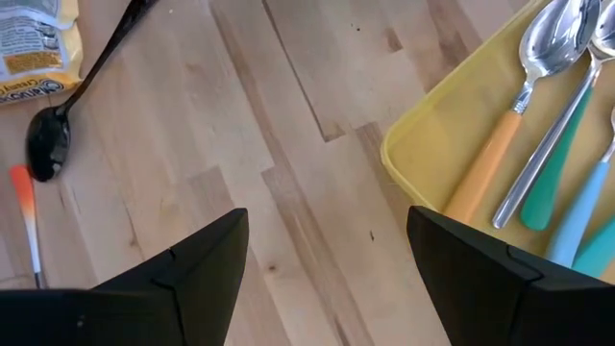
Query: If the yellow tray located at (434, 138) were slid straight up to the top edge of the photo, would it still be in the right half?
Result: yes
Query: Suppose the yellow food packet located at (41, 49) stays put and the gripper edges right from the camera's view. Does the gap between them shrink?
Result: no
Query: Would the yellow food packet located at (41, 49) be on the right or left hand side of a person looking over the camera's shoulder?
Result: left
